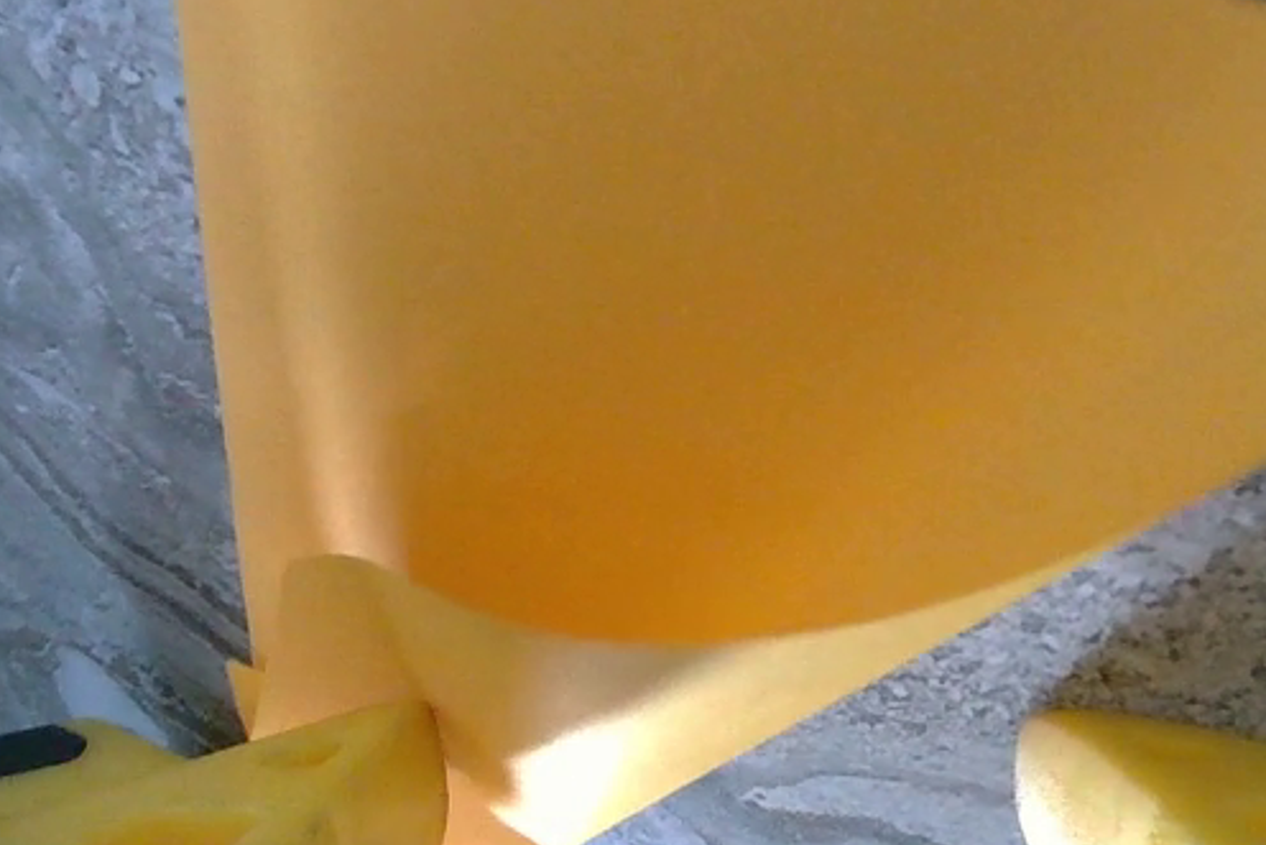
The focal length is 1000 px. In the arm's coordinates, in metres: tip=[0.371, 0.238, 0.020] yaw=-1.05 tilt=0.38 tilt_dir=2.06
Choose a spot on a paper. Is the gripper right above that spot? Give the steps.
Paper: pixel (744, 259)
Going straight down, the gripper lands at: (761, 722)
Gap right in the picture ≈ -0.001 m
Gap up in the picture ≈ 0.046 m
Picture right, in the arm's axes = (cos(yaw), sin(yaw)) = (cos(-1.05), sin(-1.05)) = (0.498, -0.867)
Picture up, in the arm's axes = (-sin(yaw), cos(yaw)) = (0.867, 0.498)
Move = gap right * picture right + gap up * picture up = -0.001 * (0.498, -0.867) + 0.046 * (0.867, 0.498) = (0.039, 0.024) m
Target = tip + move = (0.371, 0.238) + (0.039, 0.024) = (0.410, 0.262) m
Distance to move = sqrt(0.039^2 + 0.024^2) = 0.046 m
Lined up (within 0.02 m)? 0.046 >= 0.02, so no
